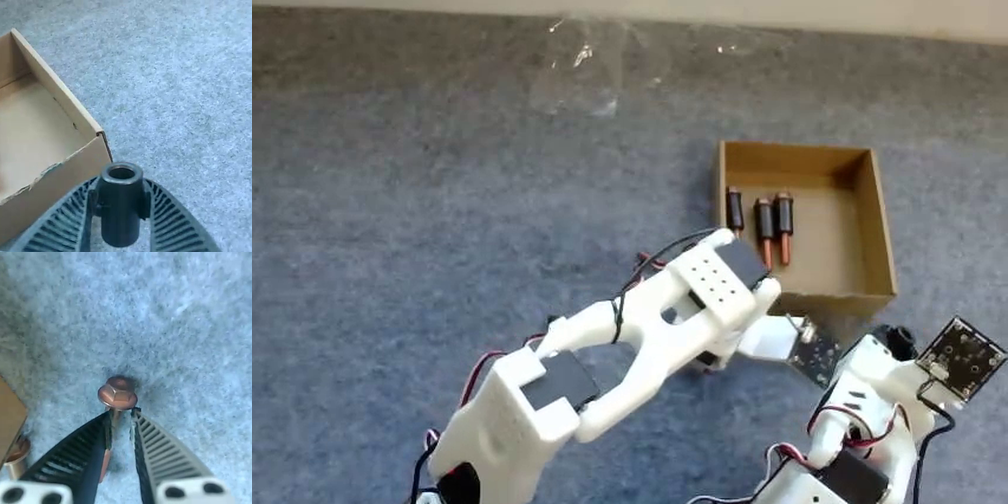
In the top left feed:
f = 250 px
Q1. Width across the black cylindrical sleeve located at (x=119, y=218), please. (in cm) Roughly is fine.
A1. Approximately 2 centimeters.

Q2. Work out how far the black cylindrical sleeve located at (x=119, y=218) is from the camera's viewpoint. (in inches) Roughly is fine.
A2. Approximately 5 inches.

